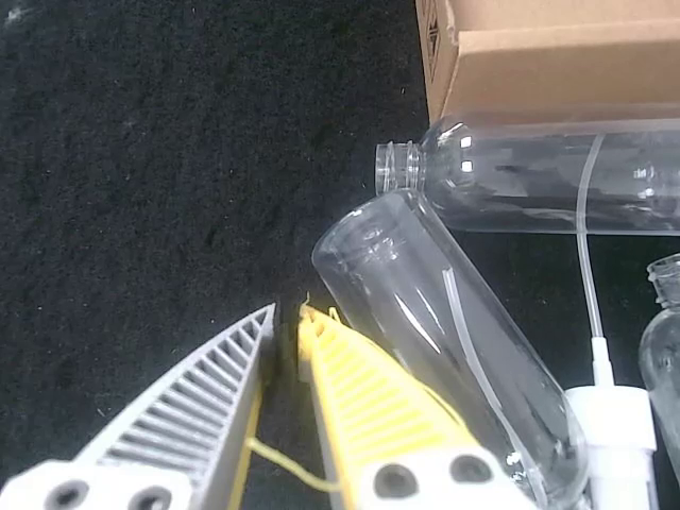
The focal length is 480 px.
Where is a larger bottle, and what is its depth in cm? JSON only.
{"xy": [508, 177], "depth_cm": 15.6}
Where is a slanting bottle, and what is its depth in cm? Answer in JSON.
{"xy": [660, 347], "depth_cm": 14.4}
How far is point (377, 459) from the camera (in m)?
0.09
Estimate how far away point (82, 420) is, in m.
0.17
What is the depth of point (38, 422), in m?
0.17
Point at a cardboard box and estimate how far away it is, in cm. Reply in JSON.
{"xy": [534, 57], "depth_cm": 14.6}
